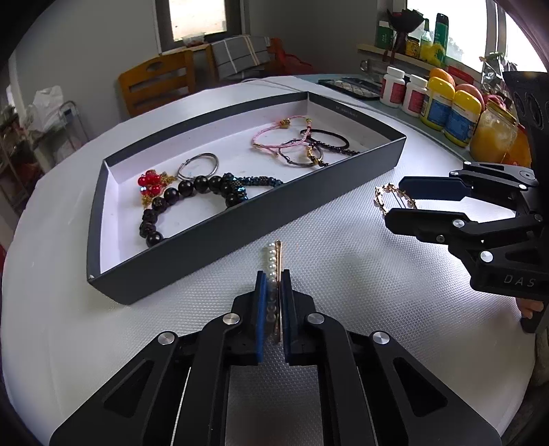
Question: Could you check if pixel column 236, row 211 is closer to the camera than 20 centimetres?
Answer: Yes.

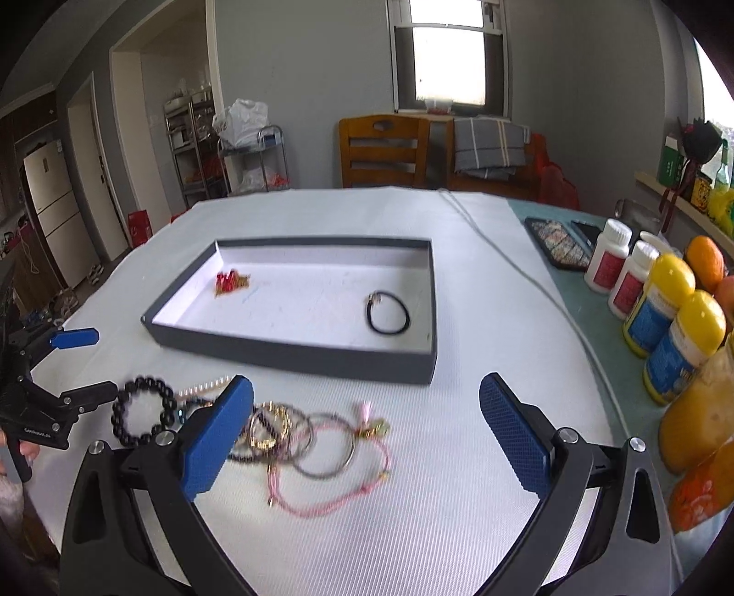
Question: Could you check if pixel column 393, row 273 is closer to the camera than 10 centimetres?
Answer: No.

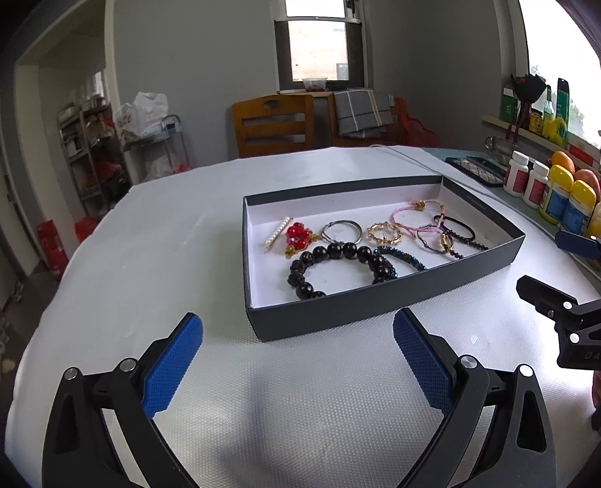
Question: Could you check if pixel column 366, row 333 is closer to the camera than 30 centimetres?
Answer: Yes.

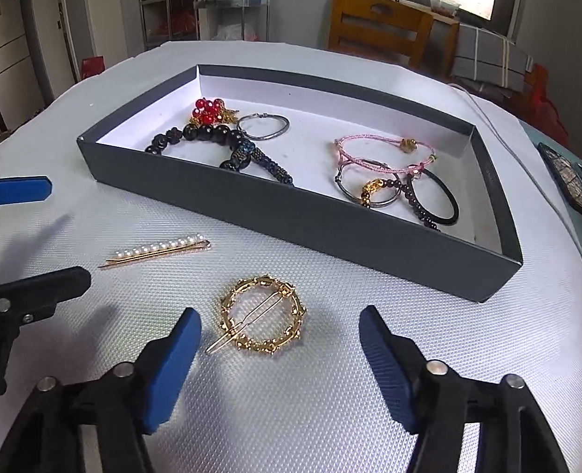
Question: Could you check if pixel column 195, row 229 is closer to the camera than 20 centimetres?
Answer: Yes.

